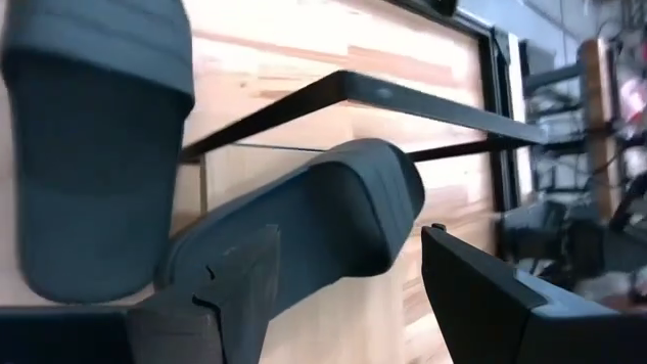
The spot at pixel (442, 268) is at a depth of 0.09 m.
The spot at pixel (318, 171) is at a depth of 0.23 m.
The spot at pixel (58, 93) is at a depth of 0.17 m.
The spot at pixel (181, 136) is at a depth of 0.21 m.
The spot at pixel (597, 194) is at a depth of 1.27 m.
The spot at pixel (204, 45) is at a depth of 0.27 m.
The spot at pixel (495, 285) is at a depth of 0.06 m.
The spot at pixel (204, 45) and the spot at pixel (181, 136) are 0.10 m apart.
